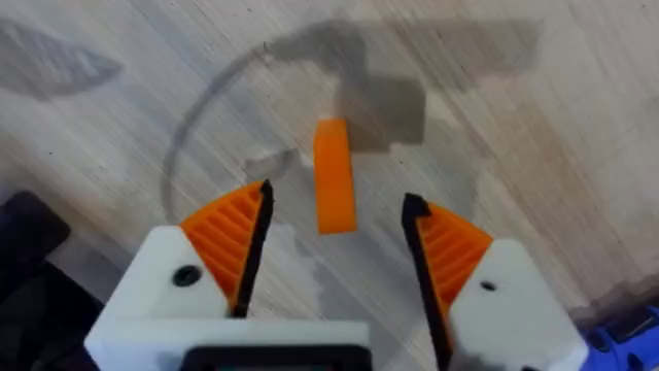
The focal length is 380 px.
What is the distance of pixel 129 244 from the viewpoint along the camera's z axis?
293mm

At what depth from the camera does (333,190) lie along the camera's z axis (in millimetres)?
189

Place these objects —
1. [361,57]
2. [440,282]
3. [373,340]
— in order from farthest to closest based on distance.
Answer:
[373,340] > [361,57] > [440,282]

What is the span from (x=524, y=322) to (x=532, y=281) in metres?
0.022

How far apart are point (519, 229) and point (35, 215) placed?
35.4 cm

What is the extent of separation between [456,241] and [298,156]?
0.429 ft

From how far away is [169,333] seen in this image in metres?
0.117

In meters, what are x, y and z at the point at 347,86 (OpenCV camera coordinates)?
(0.009, -0.062, 0.247)

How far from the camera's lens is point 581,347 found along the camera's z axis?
130mm

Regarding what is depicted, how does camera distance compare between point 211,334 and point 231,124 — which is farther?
point 231,124

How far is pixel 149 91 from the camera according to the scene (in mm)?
250

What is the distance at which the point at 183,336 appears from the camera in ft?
0.378

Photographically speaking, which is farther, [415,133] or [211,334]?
[415,133]

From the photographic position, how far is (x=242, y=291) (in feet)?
0.501

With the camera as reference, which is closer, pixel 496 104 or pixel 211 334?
pixel 211 334

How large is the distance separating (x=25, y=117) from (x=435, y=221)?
278 mm

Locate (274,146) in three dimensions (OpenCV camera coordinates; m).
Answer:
(-0.042, -0.023, 0.263)

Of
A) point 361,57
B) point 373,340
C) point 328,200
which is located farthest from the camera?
point 373,340

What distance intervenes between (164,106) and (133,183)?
65 millimetres

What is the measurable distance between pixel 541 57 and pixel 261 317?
0.935ft

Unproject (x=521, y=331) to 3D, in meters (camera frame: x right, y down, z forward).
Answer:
(0.066, 0.054, 0.133)

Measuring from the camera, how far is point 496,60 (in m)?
0.240

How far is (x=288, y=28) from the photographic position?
9.24 inches
